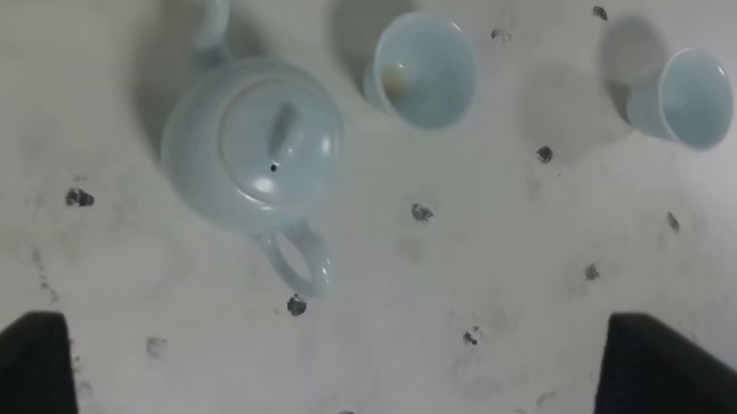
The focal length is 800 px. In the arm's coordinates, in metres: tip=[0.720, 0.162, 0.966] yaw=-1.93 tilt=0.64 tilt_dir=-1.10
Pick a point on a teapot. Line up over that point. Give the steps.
Teapot: at (255, 147)
Where the gripper would land: (75, 245)
Error right in the image ≈ 0.049 m
Error up in the image ≈ 0.038 m
Image right, in the arm's axes = (cos(yaw), sin(yaw)) = (cos(-1.93), sin(-1.93)) = (-0.352, -0.936)
Image up, in the arm's axes = (-sin(yaw), cos(yaw)) = (0.936, -0.352)
Move = error right × image right + error up × image up = 0.049 × (-0.352, -0.936) + 0.038 × (0.936, -0.352) = (0.018, -0.059) m
Target = tip + move = (0.720, 0.162) + (0.018, -0.059) = (0.738, 0.103) m
Length of the move = √(0.018² + (-0.059)²) = 0.062 m
Lined up to begin with (within 0.02 m)? 0.062 ≥ 0.02, so no
